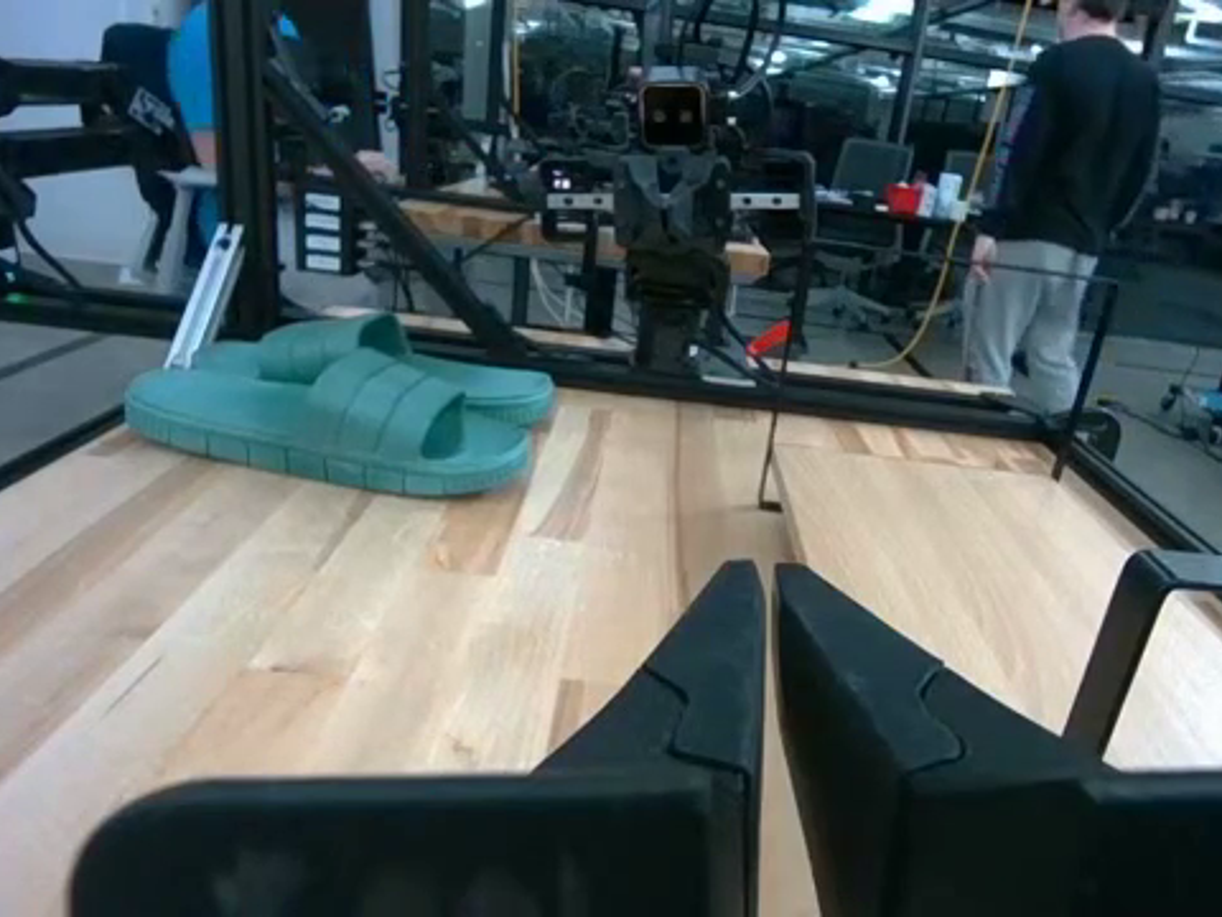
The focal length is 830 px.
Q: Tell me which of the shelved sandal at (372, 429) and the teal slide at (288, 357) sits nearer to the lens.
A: the shelved sandal
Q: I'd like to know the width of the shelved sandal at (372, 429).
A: 7.7 cm
